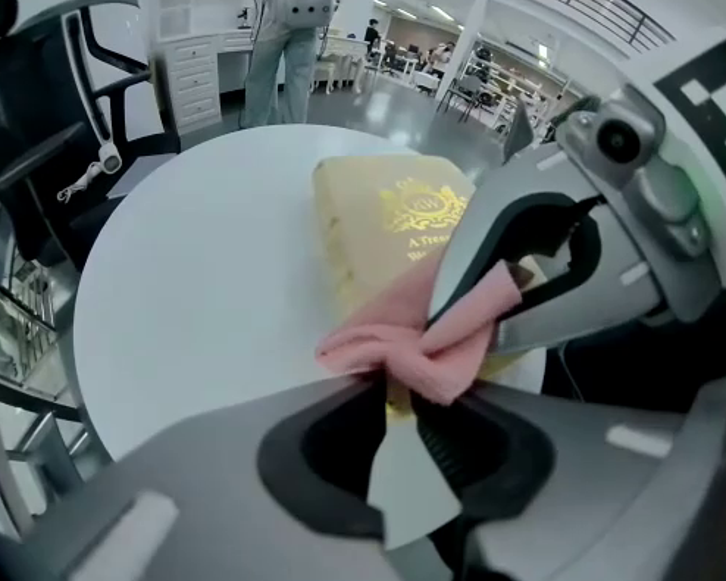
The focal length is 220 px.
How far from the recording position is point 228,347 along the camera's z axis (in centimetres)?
14.8

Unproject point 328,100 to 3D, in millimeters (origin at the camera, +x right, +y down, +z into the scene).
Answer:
(-564, -2534, 2380)

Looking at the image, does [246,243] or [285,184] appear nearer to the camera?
[246,243]

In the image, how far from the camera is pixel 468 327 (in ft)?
0.27

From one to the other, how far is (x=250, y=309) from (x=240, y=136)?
27.8 centimetres

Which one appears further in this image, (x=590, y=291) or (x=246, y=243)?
(x=246, y=243)

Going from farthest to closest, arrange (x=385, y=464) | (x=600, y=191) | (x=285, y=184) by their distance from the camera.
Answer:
(x=285, y=184) → (x=385, y=464) → (x=600, y=191)

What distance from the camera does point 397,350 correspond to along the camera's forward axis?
0.09 metres

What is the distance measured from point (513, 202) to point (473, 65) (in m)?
5.55

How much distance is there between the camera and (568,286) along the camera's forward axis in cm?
6.8

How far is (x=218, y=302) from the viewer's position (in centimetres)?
16.1

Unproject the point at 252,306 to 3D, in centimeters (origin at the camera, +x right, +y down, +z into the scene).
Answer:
(-8.5, 1.4, 16.6)

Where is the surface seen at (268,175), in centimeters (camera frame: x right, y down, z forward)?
(-11.7, -13.3, 23.7)

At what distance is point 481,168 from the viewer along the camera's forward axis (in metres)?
2.23

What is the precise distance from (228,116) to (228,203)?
7.822 feet

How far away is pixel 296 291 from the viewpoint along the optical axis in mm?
179

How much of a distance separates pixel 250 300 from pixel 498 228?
17.4 cm

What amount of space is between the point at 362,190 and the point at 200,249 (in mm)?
152

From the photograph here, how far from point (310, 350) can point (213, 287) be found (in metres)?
0.09

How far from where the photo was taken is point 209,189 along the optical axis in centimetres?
21.1

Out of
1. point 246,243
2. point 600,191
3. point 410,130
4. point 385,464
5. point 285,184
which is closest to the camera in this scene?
point 600,191

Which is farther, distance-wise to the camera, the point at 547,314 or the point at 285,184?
the point at 285,184

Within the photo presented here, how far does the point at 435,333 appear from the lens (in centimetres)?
9.1
